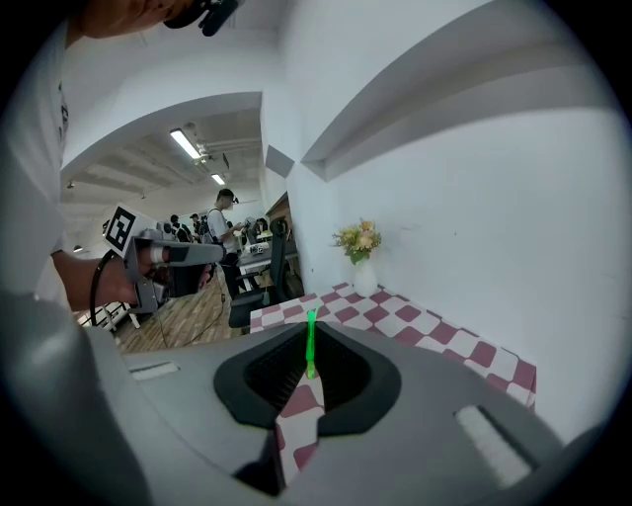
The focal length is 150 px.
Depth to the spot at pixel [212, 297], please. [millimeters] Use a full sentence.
Measured from the camera, the spot at pixel [212, 297] is 2402 mm away.
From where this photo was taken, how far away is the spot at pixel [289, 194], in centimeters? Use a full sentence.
Relative to the camera, the spot at pixel [289, 194] sits at a depth of 120.3 cm.
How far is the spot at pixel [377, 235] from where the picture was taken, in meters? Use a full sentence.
Looking through the camera, the spot at pixel [377, 235] is about 0.532 m away.
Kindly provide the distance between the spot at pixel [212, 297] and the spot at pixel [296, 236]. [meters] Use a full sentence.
The distance separating the spot at pixel [212, 297] and the spot at pixel [296, 236] is roughly 2.334 m.
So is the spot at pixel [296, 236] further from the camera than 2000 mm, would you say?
no
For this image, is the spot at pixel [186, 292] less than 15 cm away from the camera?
no
